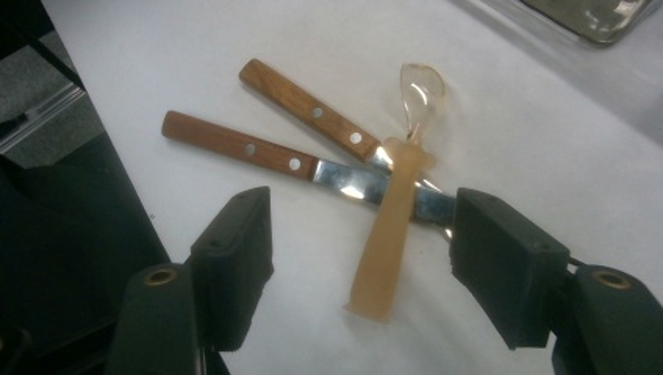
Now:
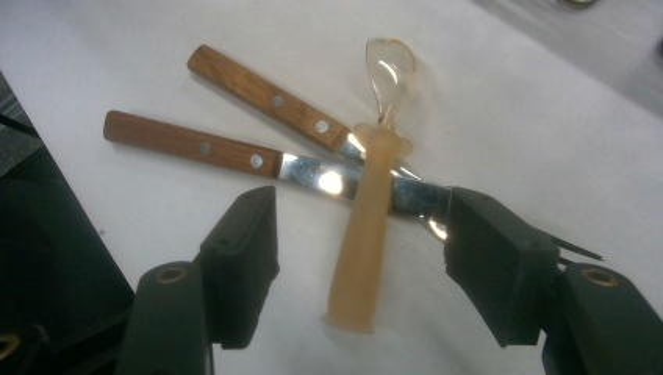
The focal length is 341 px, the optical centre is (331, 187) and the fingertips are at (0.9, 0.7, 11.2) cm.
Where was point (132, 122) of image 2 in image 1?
[187, 122]
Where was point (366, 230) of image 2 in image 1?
[389, 233]
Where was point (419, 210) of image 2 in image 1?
[438, 219]
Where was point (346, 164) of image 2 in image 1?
[374, 173]
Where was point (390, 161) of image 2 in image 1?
[415, 173]
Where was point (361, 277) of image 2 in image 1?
[382, 273]
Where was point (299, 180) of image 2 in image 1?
[331, 184]
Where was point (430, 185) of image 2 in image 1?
[450, 197]
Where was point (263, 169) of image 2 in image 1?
[300, 172]
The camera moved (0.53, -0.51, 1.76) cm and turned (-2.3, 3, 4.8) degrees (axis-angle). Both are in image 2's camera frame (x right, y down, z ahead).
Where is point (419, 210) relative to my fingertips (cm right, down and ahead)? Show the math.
In image 1: (438, 219)
Lens distortion: small
Corrected for the turn = (438, 219) rotated by (2.3, -3, -4.8) degrees = (420, 197)
Disparity in y = 197 - 210 = -13 px
Pixels from centre = 197 - 187 = 10 px
Depth = (focal length · move down - pixels from centre · move ahead) / disparity = (341 · (-0.51) - 10 · 1.76) / (-13) = (-173.91 - 17.6) / (-13) = -191.51 / (-13) = 14.7 cm
Right of the camera = (x - centre x) · depth / focal length = (419 - 331) · 14.7 / 341 = 3.8 cm
Down from the camera = (y - centre y) · depth / focal length = (210 - 187) · 14.7 / 341 = 1.0 cm
Offset = (right, down, depth) - fingertips = (3.8, 1.0, 14.7) - (0.9, 0.7, 11.2) = (2.9, 0.3, 3.5) cm
Would closing now pinch that exact spot? no
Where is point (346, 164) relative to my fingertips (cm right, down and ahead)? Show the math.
In image 1: (374, 173)
Lens distortion: small
Corrected for the turn = (374, 173) rotated by (2.3, -3, -4.8) degrees = (354, 157)
Disparity in x = 354 - 346 = 8 px, too small to triangulate
Depth by eye ≈ 14.8 cm
Right of the camera = (x - centre x) · depth / focal length = (346 - 331) · 14.8 / 341 = 0.7 cm
Down from the camera = (y - centre y) · depth / focal length = (164 - 187) · 14.8 / 341 = -1.0 cm
Offset = (right, down, depth) - fingertips = (0.7, -1.0, 14.8) - (0.9, 0.7, 11.2) = (-0.2, -1.7, 3.6) cm
Would closing now pinch that exact spot? no
